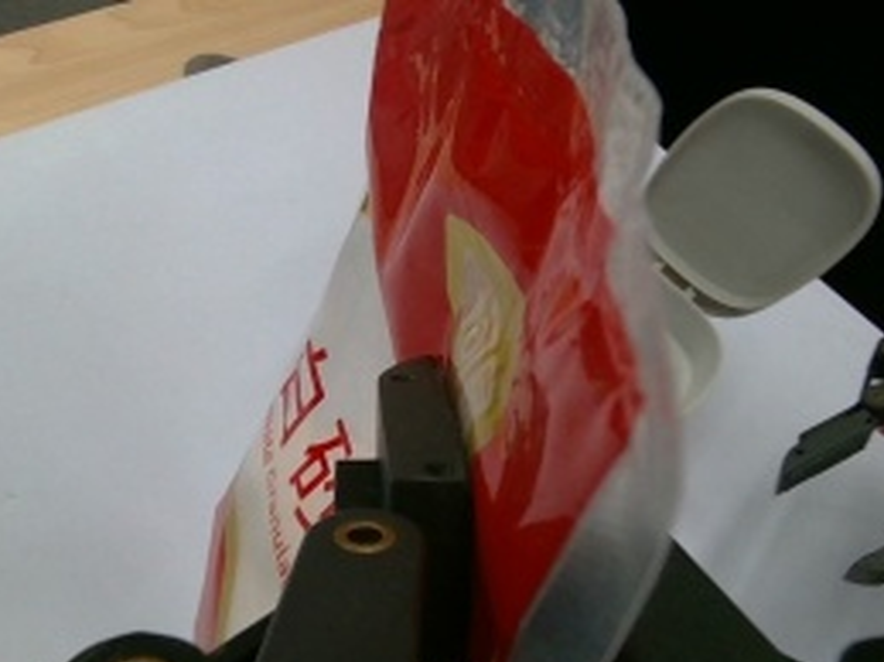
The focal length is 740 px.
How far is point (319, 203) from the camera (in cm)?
41.1
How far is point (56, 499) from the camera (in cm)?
28.3
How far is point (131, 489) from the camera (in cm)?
29.5
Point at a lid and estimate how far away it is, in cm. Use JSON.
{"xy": [762, 196], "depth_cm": 28.0}
